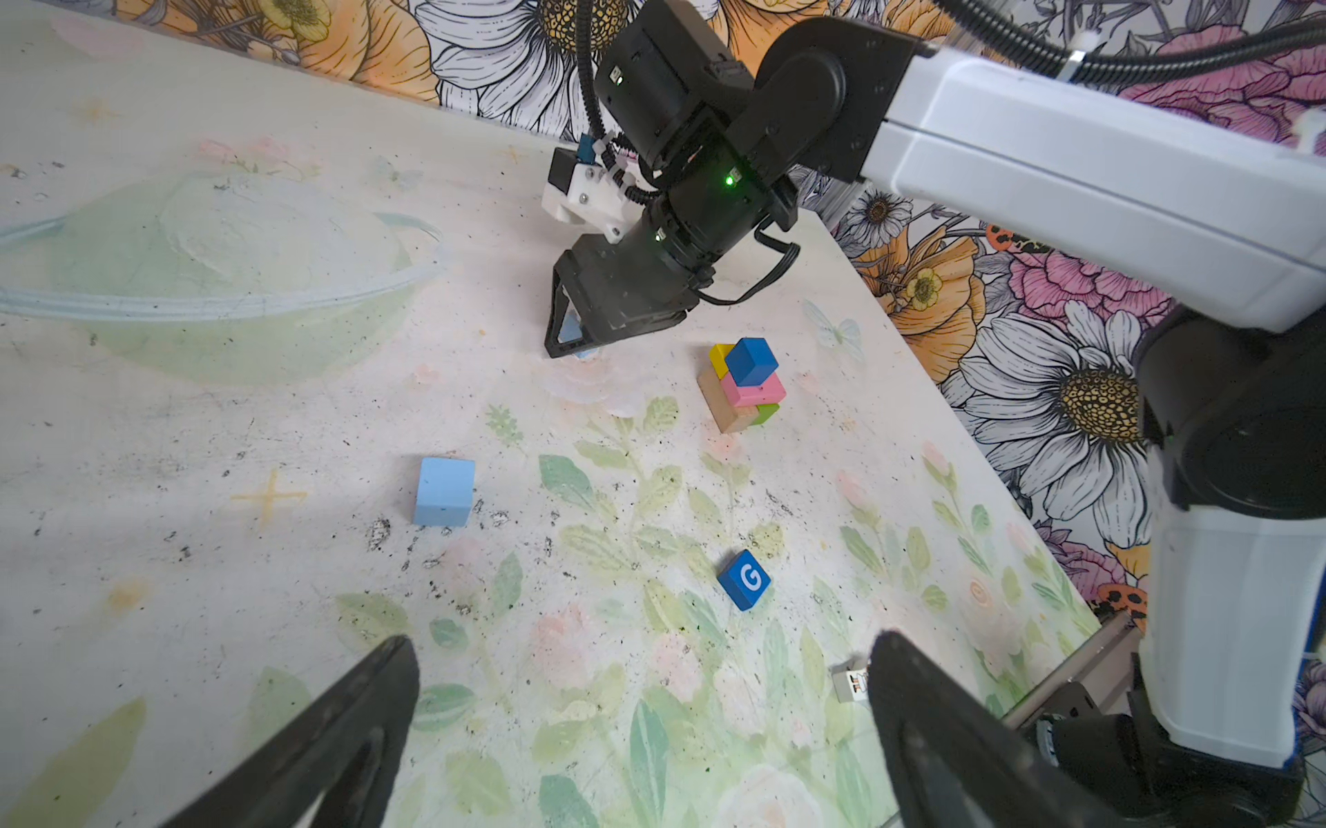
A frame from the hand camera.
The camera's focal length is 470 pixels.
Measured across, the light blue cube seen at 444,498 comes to 3.1 cm.
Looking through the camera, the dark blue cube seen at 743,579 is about 34.9 cm away.
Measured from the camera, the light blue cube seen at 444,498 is 27.2 cm away.
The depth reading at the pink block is 42.9 cm.
